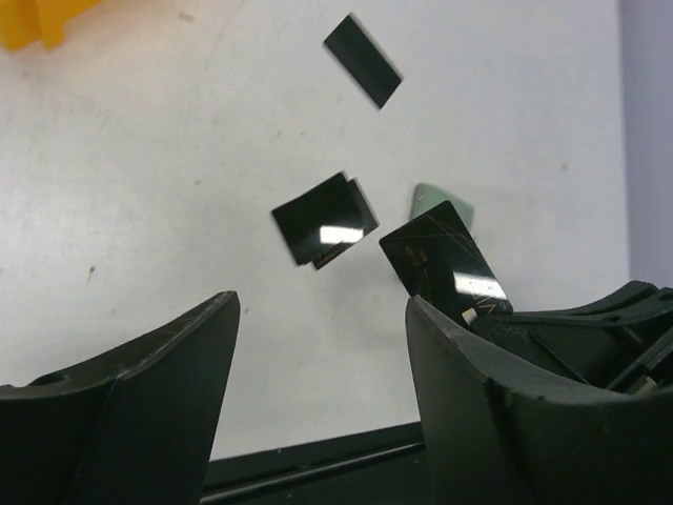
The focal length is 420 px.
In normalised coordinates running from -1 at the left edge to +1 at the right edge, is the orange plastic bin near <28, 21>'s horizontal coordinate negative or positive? negative
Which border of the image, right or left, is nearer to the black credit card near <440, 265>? right
